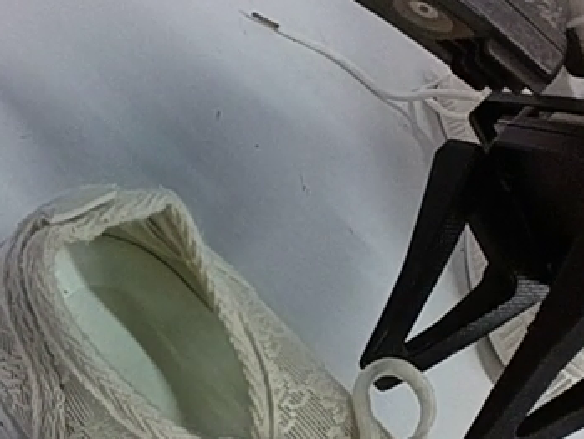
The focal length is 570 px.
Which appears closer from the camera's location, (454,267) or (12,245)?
(12,245)

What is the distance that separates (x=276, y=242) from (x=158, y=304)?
10.5 centimetres

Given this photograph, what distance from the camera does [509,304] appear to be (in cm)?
18.7

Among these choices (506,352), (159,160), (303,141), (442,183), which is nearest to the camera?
(442,183)

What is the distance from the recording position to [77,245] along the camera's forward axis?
14.2cm

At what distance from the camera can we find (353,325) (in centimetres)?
24.1

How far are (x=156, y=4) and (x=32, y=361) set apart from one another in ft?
0.814

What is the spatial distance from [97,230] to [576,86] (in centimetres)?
14.7

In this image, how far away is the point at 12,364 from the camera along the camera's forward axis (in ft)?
0.367

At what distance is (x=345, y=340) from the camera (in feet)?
0.766

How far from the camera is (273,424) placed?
128 millimetres

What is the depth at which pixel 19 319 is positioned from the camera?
0.105 m

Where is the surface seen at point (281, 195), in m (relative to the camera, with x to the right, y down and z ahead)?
(-0.005, -0.011, 0.263)

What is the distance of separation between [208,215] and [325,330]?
6.8cm

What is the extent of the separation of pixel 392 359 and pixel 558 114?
8.9 cm

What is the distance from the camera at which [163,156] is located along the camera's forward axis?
24.0 cm

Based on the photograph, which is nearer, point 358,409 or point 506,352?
point 358,409

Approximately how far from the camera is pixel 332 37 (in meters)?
0.373

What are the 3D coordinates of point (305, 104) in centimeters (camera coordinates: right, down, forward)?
(0.8, -6.4, 31.3)

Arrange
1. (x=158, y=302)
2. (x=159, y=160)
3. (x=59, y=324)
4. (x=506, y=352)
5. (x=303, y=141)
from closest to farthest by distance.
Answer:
(x=59, y=324) → (x=158, y=302) → (x=159, y=160) → (x=506, y=352) → (x=303, y=141)

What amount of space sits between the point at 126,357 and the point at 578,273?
0.114 metres

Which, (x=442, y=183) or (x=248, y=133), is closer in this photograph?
(x=442, y=183)

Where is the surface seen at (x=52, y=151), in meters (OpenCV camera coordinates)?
(-0.095, -0.028, 0.213)
